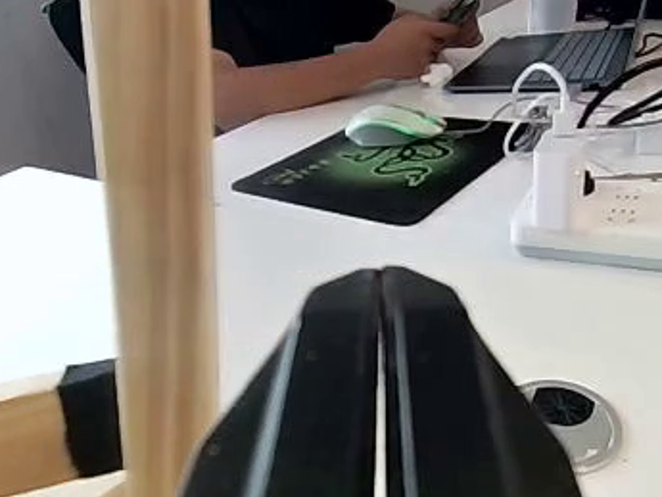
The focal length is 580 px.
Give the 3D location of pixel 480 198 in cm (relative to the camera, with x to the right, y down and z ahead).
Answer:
(13.2, -4.4, 50.5)

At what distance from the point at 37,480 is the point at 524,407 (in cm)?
13.6

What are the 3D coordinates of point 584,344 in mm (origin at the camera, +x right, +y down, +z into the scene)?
(140, 53, 312)

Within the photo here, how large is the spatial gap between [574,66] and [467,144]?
0.974 ft

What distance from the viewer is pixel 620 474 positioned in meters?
0.237

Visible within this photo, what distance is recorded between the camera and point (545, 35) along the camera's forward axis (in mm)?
1007

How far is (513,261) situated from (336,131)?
15.76 inches

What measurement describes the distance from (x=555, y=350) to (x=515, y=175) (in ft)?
0.854

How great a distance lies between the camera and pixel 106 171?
0.114 meters

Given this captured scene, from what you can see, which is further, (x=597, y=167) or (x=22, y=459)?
(x=597, y=167)

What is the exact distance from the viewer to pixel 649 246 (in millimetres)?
363

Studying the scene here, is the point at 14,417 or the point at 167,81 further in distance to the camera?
the point at 14,417

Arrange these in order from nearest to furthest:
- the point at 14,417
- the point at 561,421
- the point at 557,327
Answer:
1. the point at 14,417
2. the point at 561,421
3. the point at 557,327

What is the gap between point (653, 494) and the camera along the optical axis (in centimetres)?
22.6

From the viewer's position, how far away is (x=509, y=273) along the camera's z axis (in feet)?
1.277

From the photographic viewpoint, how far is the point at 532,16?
1063 mm

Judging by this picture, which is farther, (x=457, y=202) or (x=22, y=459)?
(x=457, y=202)

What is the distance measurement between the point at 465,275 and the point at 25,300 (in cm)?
33.7

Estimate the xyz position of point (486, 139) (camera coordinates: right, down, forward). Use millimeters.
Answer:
(171, -120, 633)

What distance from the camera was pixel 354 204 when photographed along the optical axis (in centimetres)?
53.7

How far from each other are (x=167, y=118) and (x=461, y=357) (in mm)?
72

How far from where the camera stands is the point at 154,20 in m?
0.106

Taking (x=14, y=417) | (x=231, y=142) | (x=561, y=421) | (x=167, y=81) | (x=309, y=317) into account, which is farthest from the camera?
(x=231, y=142)
